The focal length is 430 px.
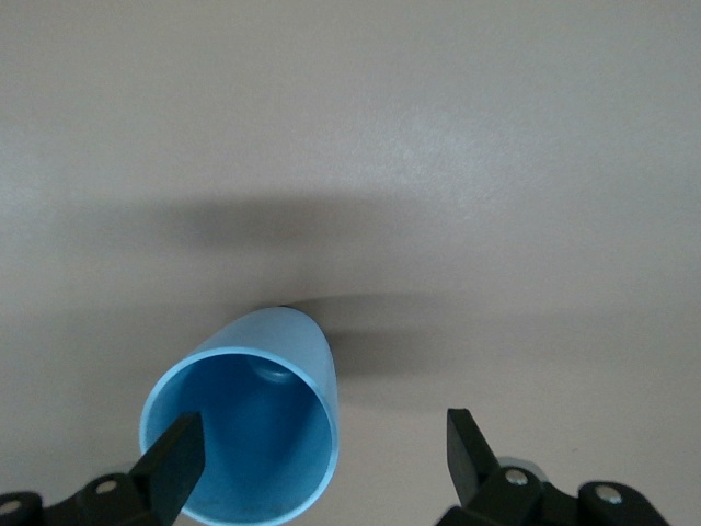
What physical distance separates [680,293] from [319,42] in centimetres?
26.8

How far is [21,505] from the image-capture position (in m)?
0.097

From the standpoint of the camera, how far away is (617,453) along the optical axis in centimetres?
28.2

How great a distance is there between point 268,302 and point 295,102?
122mm

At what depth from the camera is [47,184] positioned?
0.256 meters

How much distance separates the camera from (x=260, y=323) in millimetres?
207

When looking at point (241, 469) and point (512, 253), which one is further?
point (512, 253)

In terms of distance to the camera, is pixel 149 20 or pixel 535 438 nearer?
pixel 149 20

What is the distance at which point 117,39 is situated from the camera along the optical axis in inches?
9.50

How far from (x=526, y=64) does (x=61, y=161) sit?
281mm

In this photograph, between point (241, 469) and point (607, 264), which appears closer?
point (241, 469)

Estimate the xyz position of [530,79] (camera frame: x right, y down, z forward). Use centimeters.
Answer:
(10.2, -10.7, 24.3)

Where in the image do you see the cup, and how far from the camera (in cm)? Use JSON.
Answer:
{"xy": [246, 421], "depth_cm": 23.3}

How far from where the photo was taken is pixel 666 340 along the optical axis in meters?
0.268

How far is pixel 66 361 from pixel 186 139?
6.52 inches

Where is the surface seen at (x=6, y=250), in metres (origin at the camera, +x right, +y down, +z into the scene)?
(-0.217, -0.009, 0.263)

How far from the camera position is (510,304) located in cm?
26.6

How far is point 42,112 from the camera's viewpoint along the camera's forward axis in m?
0.249
